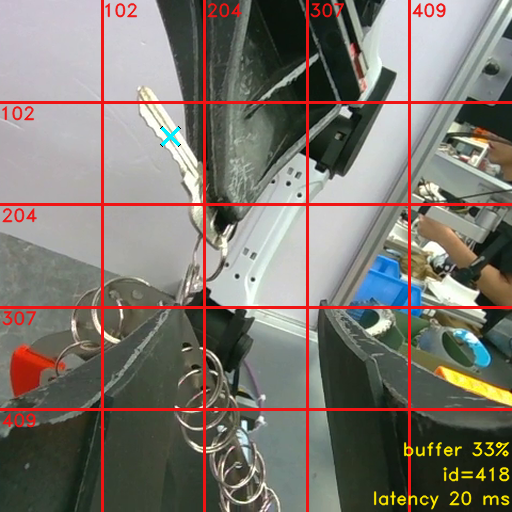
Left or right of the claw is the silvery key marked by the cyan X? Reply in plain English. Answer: Left, judging by the image.
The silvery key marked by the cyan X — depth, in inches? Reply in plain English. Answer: About 5.3 inches from the camera.
